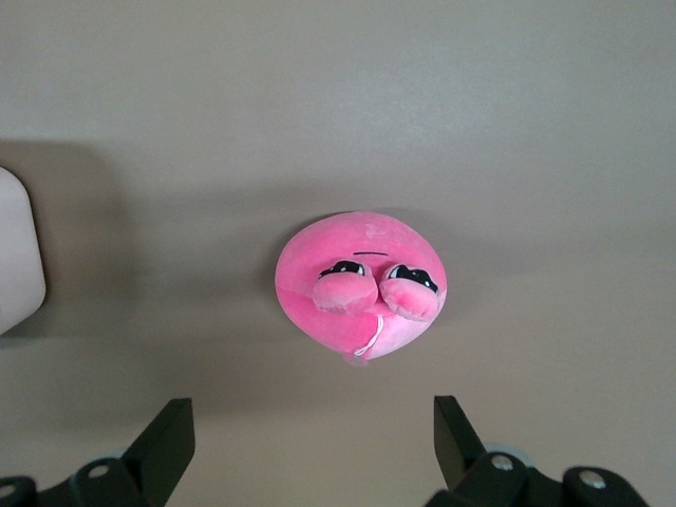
(1) What depth would a depth sensor at the camera report for the toy at (359,281)? A rough figure will do.
Solution: Around 33 centimetres
(2) How far from the camera would you say the box lid at (16,254) is? A rough figure will do.
Solution: Around 44 centimetres
(3) camera to the point at (312,126) distance pls
A rough figure will do.
Solution: Around 47 centimetres
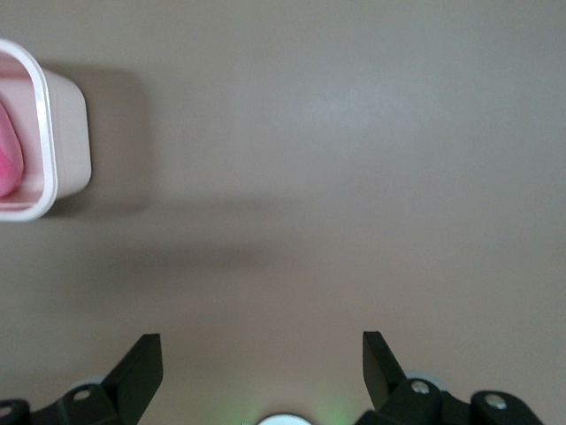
(4) What depth would a depth sensor at the camera report for the box at (62,142)? A rough figure will do.
Solution: Around 48 centimetres
(5) How far from the camera would you say the point at (146,320) is? A rough figure will do.
Solution: Around 66 centimetres
(6) camera to the point at (169,250) distance pls
A rough figure will do.
Solution: Around 63 centimetres
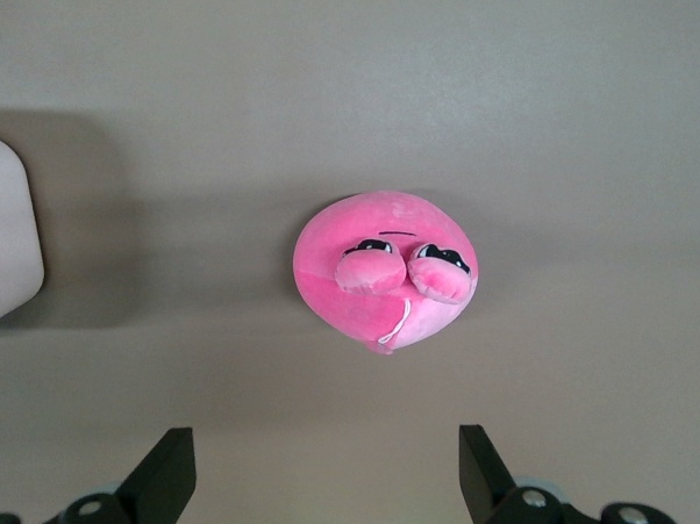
(7) What depth would a depth sensor at the camera report for the toy at (385,268)? A rough figure will do.
Solution: Around 34 centimetres
(8) How far from the camera would you say the point at (652,374) is? A rough figure will do.
Solution: Around 56 centimetres
(9) camera to the point at (183,52) distance pls
A rough figure will do.
Solution: Around 47 centimetres
